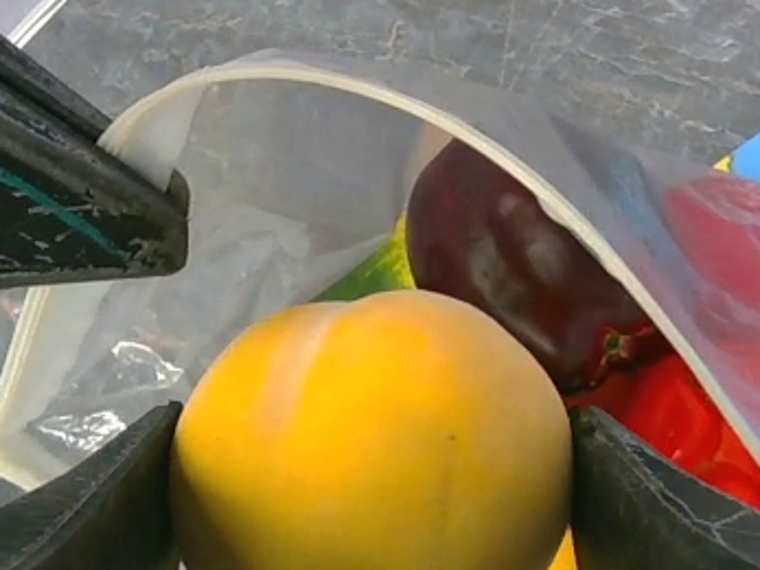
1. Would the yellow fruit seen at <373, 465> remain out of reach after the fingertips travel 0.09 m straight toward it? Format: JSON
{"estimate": false}
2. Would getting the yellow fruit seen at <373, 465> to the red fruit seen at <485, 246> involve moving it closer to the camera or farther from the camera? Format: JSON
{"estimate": "farther"}
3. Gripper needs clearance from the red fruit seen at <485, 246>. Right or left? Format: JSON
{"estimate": "left"}
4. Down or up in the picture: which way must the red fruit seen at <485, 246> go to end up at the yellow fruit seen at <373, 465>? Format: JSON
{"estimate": "down"}
